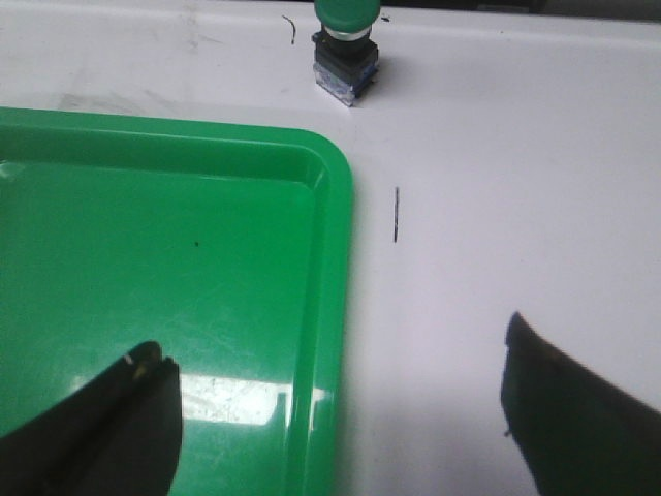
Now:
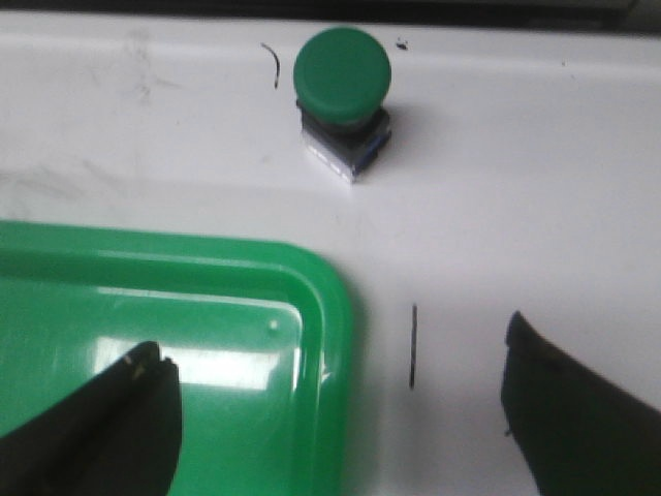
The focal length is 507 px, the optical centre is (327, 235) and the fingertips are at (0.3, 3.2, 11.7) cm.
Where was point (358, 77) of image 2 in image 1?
[358, 5]
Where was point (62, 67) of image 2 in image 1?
[130, 28]
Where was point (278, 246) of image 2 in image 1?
[296, 131]
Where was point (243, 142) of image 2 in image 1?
[267, 79]
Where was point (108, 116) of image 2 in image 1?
[165, 61]
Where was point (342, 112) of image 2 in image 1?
[348, 25]
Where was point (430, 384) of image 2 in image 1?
[409, 241]
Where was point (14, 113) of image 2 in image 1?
[91, 57]
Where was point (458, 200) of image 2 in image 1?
[429, 120]
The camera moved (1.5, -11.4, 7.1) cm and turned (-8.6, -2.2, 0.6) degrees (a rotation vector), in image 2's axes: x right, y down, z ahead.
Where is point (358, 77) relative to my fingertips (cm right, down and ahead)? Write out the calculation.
Match in image 1: (358, 5)
Lens distortion: small
Without the rotation = (358, 5) rotated by (8.6, 2.2, -0.6) degrees = (378, -96)
Shift in y = -96 − 77 = -173 px
Pixels from centre = -96 − 235 = -331 px
Depth = (focal length × move down − pixels from centre × move ahead) / shift = (507 × (-11.4) − (-331) × 7.1) / (-173) = (-5779.8 − (-2350.1)) / (-173) = -3429.7 / (-173) = 19.8 cm
Right of the camera = (x − centre x) × depth / focal length = (358 − 327) × 19.8 / 507 = 1.2 cm
Down from the camera = (y − centre y) × depth / focal length = (77 − 235) × 19.8 / 507 = -6.2 cm
From the fingertips = (right, down, depth) − fingertips = (1.2, -6.2, 19.8) − (0.3, 3.2, 11.7) = (0.9, -9.4, 8.1) cm
Would closing now pinch that exact spot? no
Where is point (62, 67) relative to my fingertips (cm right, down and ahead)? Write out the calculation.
Match in image 1: (130, 28)
Lens distortion: small
Without the rotation = (130, 28) rotated by (8.6, 2.2, -0.6) degrees = (135, -61)
Shift in y = -61 − 67 = -128 px
Pixels from centre = -61 − 235 = -296 px
Depth = (focal length × move down − pixels from centre × move ahead) / shift = (507 × (-11.4) − (-296) × 7.1) / (-128) = (-5779.8 − (-2101.6)) / (-128) = -3678.2 / (-128) = 28.7 cm
Right of the camera ≈ -14.8 cm
Down from the camera ≈ -9.4 cm
From the fingertips = (right, down, depth) − fingertips = (-14.8, -9.4, 28.7) − (0.3, 3.2, 11.7) = (-15.1, -12.6, 17.0) cm
Would closing now pinch that exact spot? no
